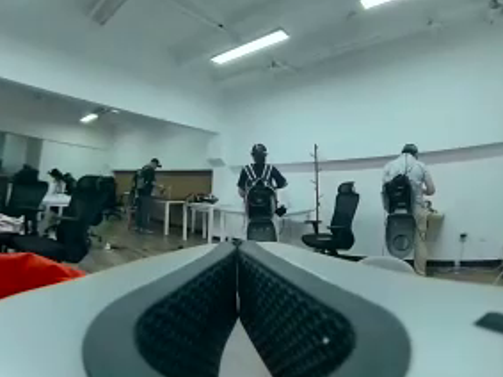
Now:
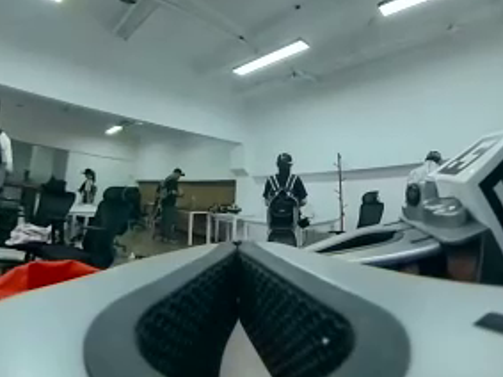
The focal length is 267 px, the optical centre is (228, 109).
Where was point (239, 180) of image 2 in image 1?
[215, 170]
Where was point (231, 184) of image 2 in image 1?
[208, 173]
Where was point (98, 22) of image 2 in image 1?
[74, 5]
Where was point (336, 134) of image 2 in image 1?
[314, 125]
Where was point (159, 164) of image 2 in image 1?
[134, 153]
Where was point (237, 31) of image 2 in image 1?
[216, 18]
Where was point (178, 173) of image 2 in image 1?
[155, 163]
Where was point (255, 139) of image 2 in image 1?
[232, 129]
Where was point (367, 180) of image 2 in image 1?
[342, 171]
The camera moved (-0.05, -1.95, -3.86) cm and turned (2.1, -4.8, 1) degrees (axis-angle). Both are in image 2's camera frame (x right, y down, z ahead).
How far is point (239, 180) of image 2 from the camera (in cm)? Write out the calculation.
Match in image 1: (215, 170)
Lens distortion: small
Corrected for the turn = (215, 170) rotated by (-2.1, 4.8, -1) degrees = (239, 180)
Disparity in x = 239 − 239 = 0 px, too small to triangulate
Depth ≈ 534.2 cm
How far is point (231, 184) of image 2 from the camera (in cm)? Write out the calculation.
Match in image 1: (208, 173)
Lens distortion: small
Corrected for the turn = (208, 173) rotated by (-2.1, 4.8, -1) degrees = (232, 183)
Disparity in x = 232 − 231 = 1 px, too small to triangulate
Depth ≈ 536.9 cm
